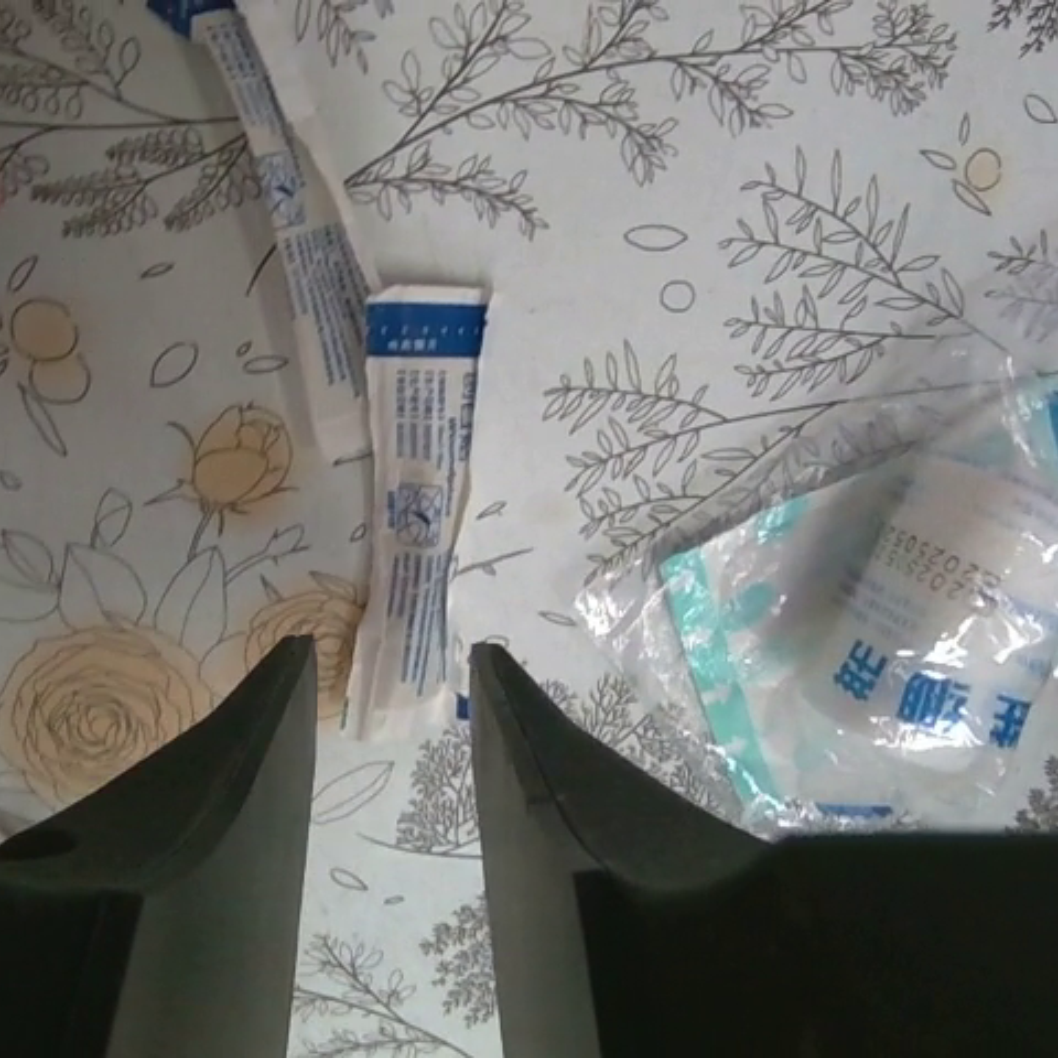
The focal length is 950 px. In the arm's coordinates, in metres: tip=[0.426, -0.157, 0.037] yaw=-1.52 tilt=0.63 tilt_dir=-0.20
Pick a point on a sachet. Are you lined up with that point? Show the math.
Sachet: pixel (419, 474)
Going straight down, the gripper lands at: (372, 603)
Offset right in the picture ≈ 0.007 m
Offset up in the picture ≈ 0.025 m
Picture right, in the arm's axes = (cos(yaw), sin(yaw)) = (cos(-1.52), sin(-1.52)) = (0.051, -0.999)
Picture up, in the arm's axes = (-sin(yaw), cos(yaw)) = (0.999, 0.051)
Move = offset right × picture right + offset up × picture up = 0.007 × (0.051, -0.999) + 0.025 × (0.999, 0.051) = (0.025, -0.006) m
Target = tip + move = (0.426, -0.157) + (0.025, -0.006) = (0.451, -0.163) m
Length of the move = √(0.025² + (-0.006)²) = 0.026 m
Lined up (within 0.02 m)? 0.026 ≥ 0.02, so no
